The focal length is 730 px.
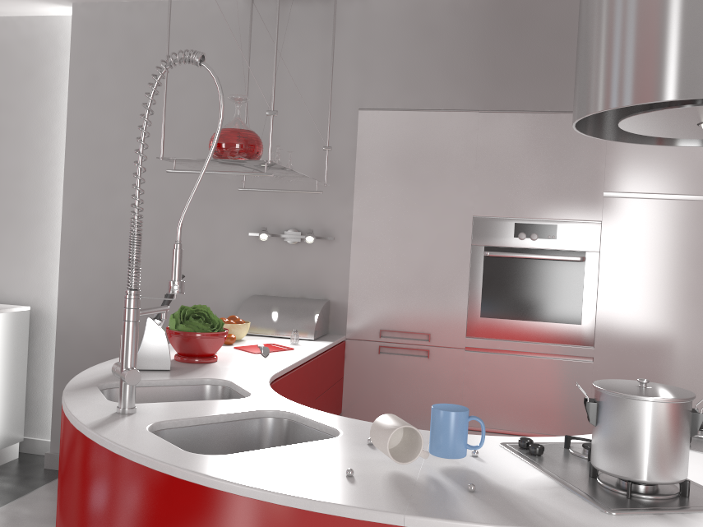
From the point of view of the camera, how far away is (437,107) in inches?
142

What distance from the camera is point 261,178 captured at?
11.1ft

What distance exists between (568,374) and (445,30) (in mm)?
1780

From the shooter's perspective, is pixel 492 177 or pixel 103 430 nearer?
pixel 103 430

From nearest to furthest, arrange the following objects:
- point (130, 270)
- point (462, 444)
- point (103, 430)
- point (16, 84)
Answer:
point (462, 444) → point (103, 430) → point (130, 270) → point (16, 84)

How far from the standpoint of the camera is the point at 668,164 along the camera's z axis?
3418 mm

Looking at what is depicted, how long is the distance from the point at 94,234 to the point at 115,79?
2.82 feet

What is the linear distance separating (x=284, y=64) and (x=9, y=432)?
102 inches

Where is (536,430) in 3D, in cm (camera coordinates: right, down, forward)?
(89, 80, 354)

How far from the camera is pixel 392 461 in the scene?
1.56 meters

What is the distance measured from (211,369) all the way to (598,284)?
1.93 metres

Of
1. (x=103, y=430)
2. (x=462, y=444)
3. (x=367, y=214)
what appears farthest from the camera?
(x=367, y=214)

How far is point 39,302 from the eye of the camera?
4.29m

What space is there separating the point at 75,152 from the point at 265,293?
1.35m

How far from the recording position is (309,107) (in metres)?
3.74

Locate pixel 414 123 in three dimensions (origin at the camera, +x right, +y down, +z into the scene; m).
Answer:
(0.32, -0.70, 3.64)

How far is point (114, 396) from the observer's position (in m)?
2.22

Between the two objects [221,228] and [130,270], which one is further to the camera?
[221,228]

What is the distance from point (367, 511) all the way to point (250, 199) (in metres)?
2.72

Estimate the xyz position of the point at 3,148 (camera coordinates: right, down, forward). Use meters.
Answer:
(-2.09, -0.69, 4.32)

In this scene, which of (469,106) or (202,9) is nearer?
(469,106)

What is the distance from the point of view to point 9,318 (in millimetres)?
4041

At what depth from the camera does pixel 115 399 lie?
2221 millimetres
